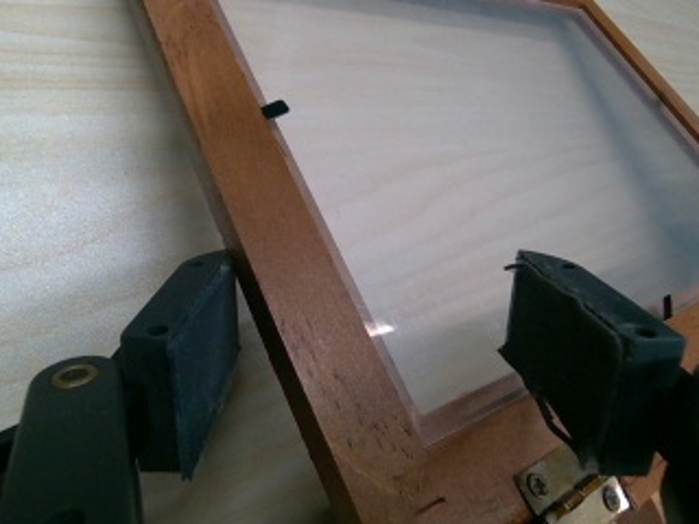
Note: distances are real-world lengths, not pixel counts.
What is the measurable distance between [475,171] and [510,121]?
45mm

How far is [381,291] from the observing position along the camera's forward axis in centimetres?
14.7

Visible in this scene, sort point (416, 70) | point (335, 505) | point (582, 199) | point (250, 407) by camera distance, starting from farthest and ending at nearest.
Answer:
1. point (582, 199)
2. point (416, 70)
3. point (250, 407)
4. point (335, 505)

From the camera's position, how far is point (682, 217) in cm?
26.9

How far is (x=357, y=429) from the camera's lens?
79mm

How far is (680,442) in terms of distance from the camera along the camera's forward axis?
0.207ft

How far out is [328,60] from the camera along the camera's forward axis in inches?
6.78

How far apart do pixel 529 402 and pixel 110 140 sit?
11.5cm

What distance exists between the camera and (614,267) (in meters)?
0.217

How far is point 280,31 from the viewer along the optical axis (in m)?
0.165

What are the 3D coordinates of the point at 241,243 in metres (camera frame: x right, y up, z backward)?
(-0.018, 0.003, -0.078)

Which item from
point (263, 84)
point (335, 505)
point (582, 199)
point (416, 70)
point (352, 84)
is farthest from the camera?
point (582, 199)

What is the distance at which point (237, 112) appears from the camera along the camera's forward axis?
104 millimetres

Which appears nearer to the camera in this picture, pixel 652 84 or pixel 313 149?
pixel 313 149

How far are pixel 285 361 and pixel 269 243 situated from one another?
0.80 inches

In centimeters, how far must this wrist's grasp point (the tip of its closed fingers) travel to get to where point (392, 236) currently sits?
4.7

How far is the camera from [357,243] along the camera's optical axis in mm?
149

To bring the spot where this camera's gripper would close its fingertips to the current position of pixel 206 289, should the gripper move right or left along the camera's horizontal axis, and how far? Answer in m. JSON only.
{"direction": "left", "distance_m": 0.029}

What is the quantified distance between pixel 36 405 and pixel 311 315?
0.043 m

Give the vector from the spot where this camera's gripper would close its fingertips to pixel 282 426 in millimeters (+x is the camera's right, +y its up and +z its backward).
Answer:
(-22, -33, -3)

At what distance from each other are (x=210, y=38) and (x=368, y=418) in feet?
0.281

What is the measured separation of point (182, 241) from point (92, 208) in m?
0.022

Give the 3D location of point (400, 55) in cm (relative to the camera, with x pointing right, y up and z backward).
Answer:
(2.1, 8.5, -19.5)

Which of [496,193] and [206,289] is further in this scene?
[496,193]

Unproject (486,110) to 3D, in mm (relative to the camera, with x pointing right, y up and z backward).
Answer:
(60, 67, -212)

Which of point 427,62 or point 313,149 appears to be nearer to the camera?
point 313,149

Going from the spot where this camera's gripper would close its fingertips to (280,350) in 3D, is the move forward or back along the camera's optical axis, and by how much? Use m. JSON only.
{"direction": "back", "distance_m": 0.035}
